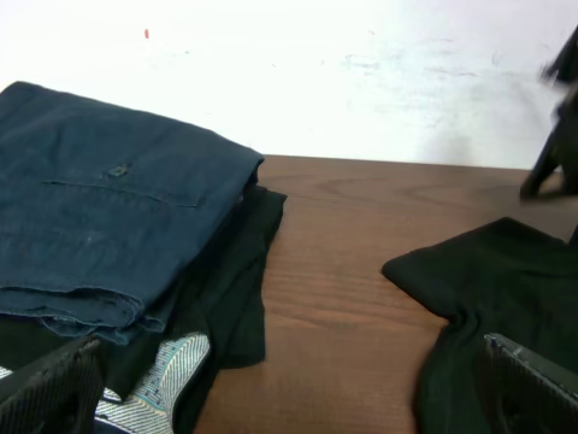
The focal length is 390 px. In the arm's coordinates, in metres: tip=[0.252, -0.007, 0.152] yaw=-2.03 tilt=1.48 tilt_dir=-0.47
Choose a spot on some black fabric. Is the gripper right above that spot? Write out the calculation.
Black fabric: at (4, 339)
Spot straight below the gripper: below the picture
Gap right in the picture ≈ -0.158 m
Gap up in the picture ≈ 0.089 m
Picture right, in the arm's axes = (cos(yaw), sin(yaw)) = (cos(-2.03), sin(-2.03)) = (-0.443, -0.896)
Picture up, in the arm's axes = (-sin(yaw), cos(yaw)) = (0.896, -0.443)
Move = gap right × picture right + gap up × picture up = -0.158 × (-0.443, -0.896) + 0.089 × (0.896, -0.443) = (0.150, 0.102) m
Goal = tip + move = (0.252, -0.007) + (0.150, 0.102) = (0.402, 0.095) m
Length of the move = √(0.150² + 0.102²) = 0.181 m
Lined up (within 0.02 m)? 0.181 ≥ 0.02, so no
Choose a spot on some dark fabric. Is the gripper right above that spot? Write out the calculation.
Dark fabric: at (573, 297)
Spot straight below the gripper: below the picture
Gap right in the picture ≈ 0.277 m
Gap up in the picture ≈ 0.207 m
Picture right, in the arm's axes = (cos(yaw), sin(yaw)) = (cos(-2.03), sin(-2.03)) = (-0.443, -0.896)
Picture up, in the arm's axes = (-sin(yaw), cos(yaw)) = (0.896, -0.443)
Move = gap right × picture right + gap up × picture up = 0.277 × (-0.443, -0.896) + 0.207 × (0.896, -0.443) = (0.063, -0.340) m
Goal = tip + move = (0.252, -0.007) + (0.063, -0.340) = (0.315, -0.347) m
Length of the move = √(0.063² + (-0.340)²) = 0.346 m
Lined up (within 0.02 m)? 0.346 ≥ 0.02, so no
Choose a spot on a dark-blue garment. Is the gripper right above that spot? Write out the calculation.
Dark-blue garment: at (74, 193)
Spot straight below the gripper: below the picture
Gap right in the picture ≈ -0.148 m
Gap up in the picture ≈ 0.177 m
Picture right, in the arm's axes = (cos(yaw), sin(yaw)) = (cos(-2.03), sin(-2.03)) = (-0.443, -0.896)
Picture up, in the arm's axes = (-sin(yaw), cos(yaw)) = (0.896, -0.443)
Move = gap right × picture right + gap up × picture up = -0.148 × (-0.443, -0.896) + 0.177 × (0.896, -0.443) = (0.224, 0.054) m
Goal = tip + move = (0.252, -0.007) + (0.224, 0.054) = (0.476, 0.047) m
Length of the move = √(0.224² + 0.054²) = 0.230 m
Lined up (within 0.02 m)? 0.230 ≥ 0.02, so no
